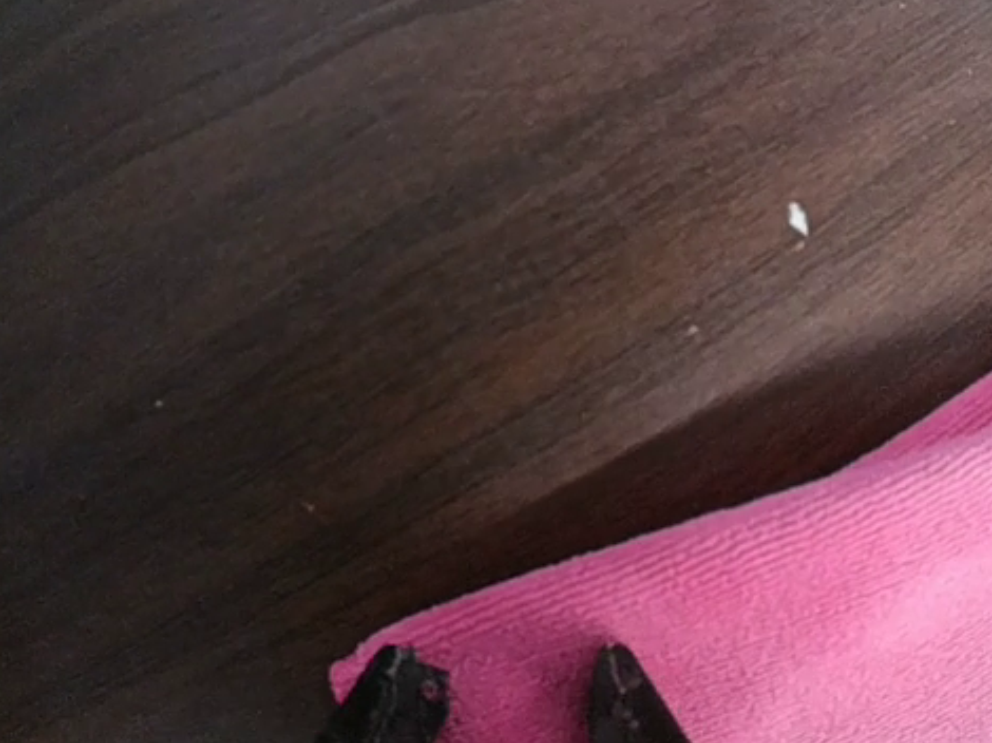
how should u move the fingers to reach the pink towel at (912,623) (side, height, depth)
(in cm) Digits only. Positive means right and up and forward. (6.6, 0.3, 0.2)
